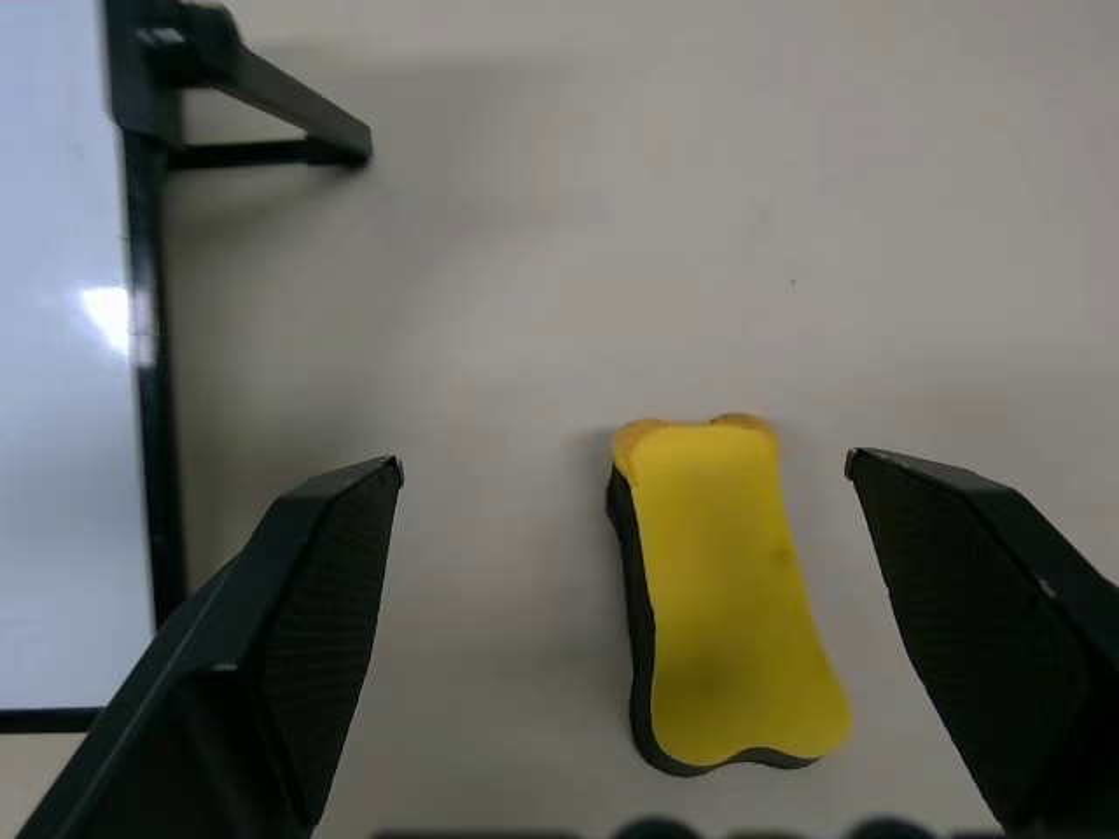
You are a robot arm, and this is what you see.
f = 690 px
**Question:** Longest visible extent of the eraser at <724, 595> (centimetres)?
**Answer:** approximately 7.2 centimetres

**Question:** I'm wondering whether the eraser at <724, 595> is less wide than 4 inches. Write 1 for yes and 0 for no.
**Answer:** 1

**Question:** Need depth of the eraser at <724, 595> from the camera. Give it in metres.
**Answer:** approximately 0.147 metres

